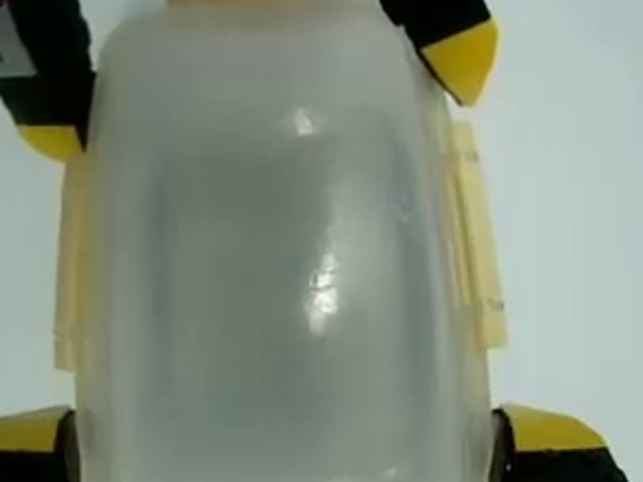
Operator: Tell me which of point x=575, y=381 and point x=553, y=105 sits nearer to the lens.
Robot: point x=575, y=381
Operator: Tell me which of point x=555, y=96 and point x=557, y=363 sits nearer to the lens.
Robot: point x=557, y=363
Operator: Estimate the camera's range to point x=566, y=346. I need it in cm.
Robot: 18.6
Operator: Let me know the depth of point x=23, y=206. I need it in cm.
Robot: 19.7
